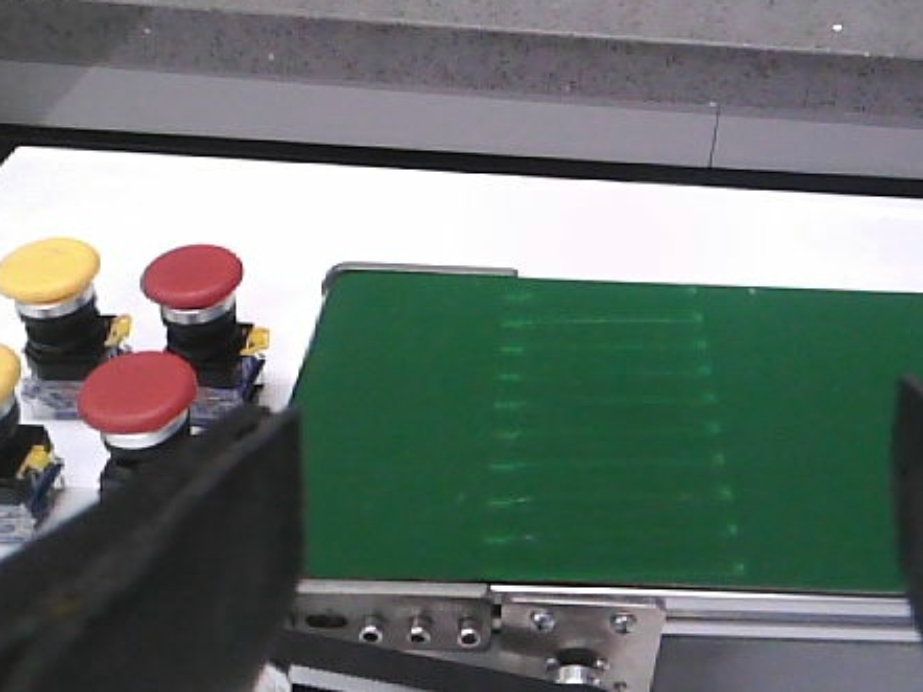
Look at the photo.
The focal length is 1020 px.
Q: Am I right that the red cap @ (191, 274) is wider than 0.02 m? Format: JSON
A: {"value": true}
Q: From the camera, how far is the red cap @ (191, 274)? Answer in m. Format: JSON
A: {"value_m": 0.414}
